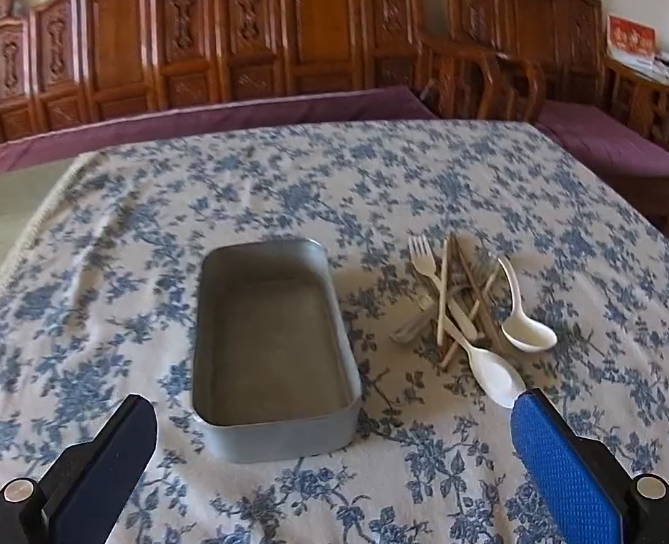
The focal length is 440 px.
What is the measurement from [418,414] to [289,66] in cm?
132.0

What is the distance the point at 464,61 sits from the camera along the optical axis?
3.433ft

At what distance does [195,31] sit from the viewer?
4.153ft

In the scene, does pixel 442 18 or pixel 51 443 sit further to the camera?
pixel 442 18

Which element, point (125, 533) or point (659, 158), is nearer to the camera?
point (125, 533)

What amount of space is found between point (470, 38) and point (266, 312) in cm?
141.6

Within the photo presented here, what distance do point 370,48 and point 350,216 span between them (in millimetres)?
1052

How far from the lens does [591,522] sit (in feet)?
0.22

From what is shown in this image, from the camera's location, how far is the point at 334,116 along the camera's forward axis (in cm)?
121.7

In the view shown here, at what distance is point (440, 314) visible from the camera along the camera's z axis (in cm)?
41.5

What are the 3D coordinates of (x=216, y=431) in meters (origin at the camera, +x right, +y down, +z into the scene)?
(-0.080, 0.108, 0.277)

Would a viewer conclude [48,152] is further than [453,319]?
Yes

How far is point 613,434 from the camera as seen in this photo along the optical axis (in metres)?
0.31

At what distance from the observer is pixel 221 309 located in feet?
1.44

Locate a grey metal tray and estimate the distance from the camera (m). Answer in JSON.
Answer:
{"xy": [274, 341], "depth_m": 0.407}

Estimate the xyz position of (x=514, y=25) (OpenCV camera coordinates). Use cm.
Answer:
(67.4, -92.4, 136.2)

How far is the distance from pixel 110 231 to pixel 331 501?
46.6cm

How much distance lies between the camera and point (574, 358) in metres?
0.38

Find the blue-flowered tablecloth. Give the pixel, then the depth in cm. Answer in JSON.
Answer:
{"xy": [264, 530], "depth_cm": 26.5}
